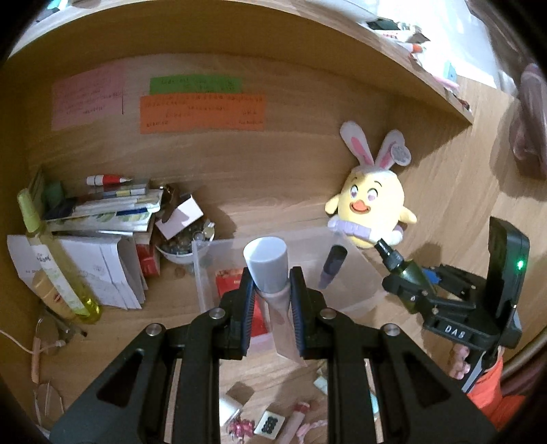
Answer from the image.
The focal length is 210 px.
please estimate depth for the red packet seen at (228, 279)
29.9 cm.
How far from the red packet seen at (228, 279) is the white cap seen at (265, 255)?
22.0 cm.
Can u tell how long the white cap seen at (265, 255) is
3.0 cm.
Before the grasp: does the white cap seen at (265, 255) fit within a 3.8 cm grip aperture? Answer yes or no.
Yes.
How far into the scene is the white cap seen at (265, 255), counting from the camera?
10.0 cm.
